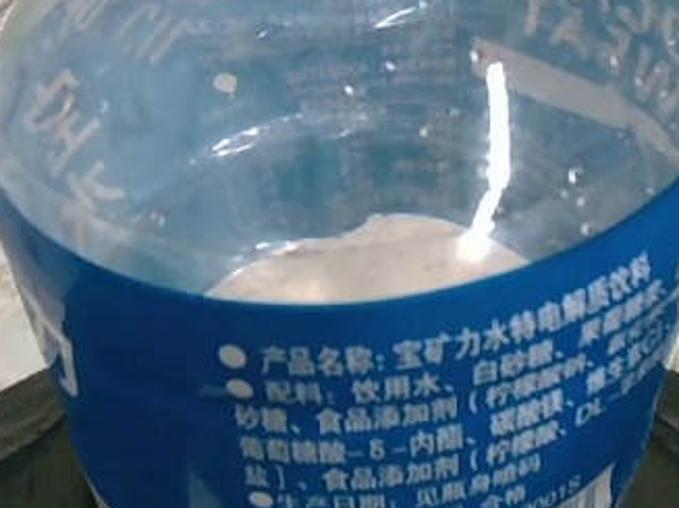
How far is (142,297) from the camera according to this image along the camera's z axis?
5.2cm

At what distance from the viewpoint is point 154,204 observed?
53 mm

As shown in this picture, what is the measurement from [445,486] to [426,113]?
0.082 feet

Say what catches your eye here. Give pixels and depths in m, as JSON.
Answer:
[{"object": "blue-label bottle", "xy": [370, 227], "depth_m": 0.051}]

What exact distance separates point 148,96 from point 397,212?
19 millimetres

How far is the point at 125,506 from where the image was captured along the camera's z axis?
0.071 metres

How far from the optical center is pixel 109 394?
0.198 feet

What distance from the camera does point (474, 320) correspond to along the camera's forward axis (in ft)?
0.161

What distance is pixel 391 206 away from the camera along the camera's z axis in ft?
0.169

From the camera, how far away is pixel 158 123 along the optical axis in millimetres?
55

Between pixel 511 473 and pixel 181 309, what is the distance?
0.025 meters

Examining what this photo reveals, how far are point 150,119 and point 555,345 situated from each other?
31 millimetres

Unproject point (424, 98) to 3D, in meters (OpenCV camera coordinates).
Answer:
(0.006, -0.010, 0.054)

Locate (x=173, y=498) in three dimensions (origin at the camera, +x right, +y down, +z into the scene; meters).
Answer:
(-0.013, 0.018, 0.063)

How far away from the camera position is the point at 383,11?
0.182 ft
